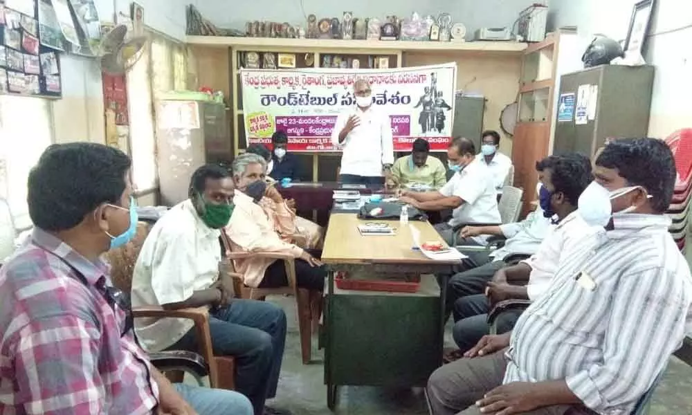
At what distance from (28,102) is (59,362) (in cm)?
231

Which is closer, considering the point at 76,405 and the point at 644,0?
the point at 76,405

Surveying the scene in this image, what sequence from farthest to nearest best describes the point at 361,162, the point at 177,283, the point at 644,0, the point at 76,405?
the point at 361,162 > the point at 644,0 > the point at 177,283 > the point at 76,405

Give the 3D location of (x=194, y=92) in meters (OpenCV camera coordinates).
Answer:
(-1.42, -1.08, 4.66)

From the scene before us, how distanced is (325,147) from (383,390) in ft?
12.6

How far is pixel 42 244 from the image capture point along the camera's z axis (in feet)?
3.37

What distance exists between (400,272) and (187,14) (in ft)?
15.2

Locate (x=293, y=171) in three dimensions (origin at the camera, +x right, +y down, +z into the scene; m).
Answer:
(-0.57, -0.40, 5.45)

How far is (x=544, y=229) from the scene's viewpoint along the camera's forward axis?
2746mm

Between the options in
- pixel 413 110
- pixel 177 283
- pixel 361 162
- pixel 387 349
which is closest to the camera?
pixel 177 283

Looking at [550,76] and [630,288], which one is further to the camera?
[550,76]

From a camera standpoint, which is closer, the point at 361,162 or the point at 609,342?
the point at 609,342

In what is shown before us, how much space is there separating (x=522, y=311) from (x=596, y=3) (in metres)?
4.04

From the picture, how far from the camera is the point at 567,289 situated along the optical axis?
1.44 m

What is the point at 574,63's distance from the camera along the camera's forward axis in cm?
496

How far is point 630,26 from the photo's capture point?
4129 millimetres

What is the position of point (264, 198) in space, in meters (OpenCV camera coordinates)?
(-0.56, -0.06, 3.41)

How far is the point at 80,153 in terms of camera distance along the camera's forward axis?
3.48 ft

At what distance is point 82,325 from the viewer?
0.96m

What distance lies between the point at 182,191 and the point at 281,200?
1.32 metres

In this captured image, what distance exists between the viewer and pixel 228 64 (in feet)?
20.3

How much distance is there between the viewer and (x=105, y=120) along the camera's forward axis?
353 cm

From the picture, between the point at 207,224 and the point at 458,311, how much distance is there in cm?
134
